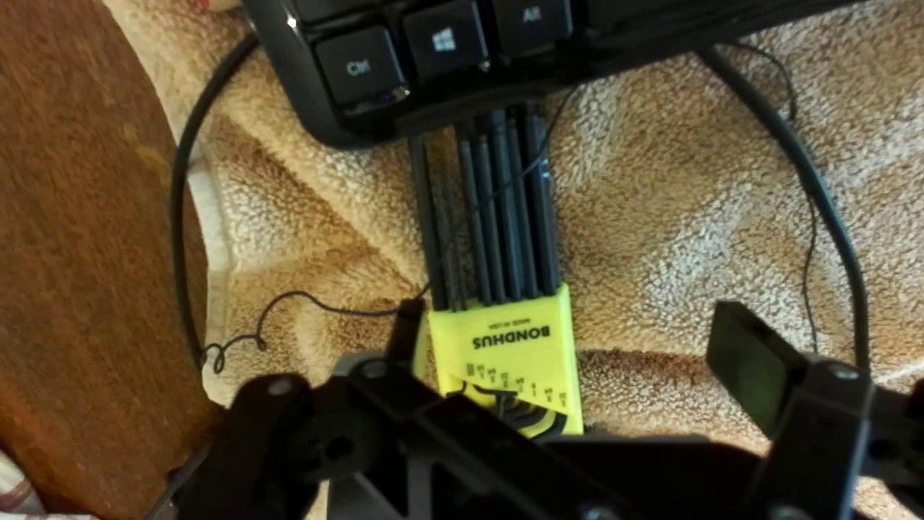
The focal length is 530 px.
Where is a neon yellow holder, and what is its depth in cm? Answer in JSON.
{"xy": [521, 362], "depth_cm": 17.5}
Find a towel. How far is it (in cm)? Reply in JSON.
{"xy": [684, 224], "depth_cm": 19.3}
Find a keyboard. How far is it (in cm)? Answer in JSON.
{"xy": [395, 67], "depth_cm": 14.3}
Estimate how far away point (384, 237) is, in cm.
17.7
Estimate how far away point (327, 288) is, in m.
0.19
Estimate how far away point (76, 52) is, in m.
0.17
